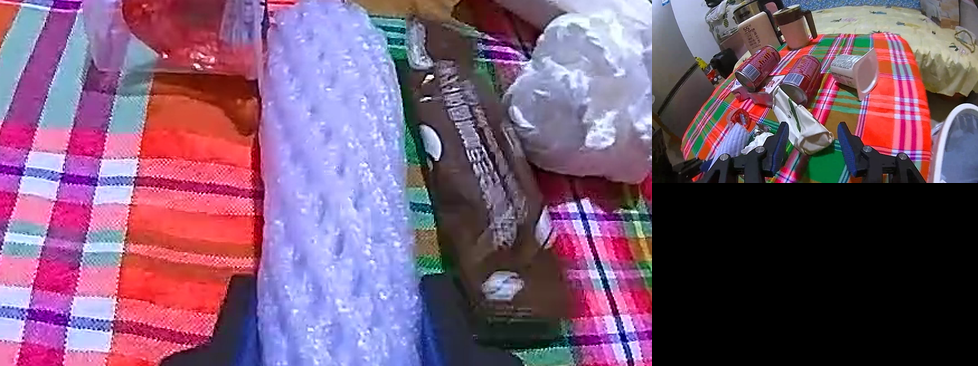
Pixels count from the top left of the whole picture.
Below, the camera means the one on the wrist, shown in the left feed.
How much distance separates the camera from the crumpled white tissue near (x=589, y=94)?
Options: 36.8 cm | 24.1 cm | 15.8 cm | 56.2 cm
15.8 cm
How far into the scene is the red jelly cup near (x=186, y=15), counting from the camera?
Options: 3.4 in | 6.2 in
6.2 in
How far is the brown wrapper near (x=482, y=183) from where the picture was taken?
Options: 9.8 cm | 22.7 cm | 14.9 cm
14.9 cm
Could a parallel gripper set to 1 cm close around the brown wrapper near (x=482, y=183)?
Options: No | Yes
No
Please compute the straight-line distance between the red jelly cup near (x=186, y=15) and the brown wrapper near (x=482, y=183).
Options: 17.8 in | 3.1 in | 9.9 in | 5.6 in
3.1 in
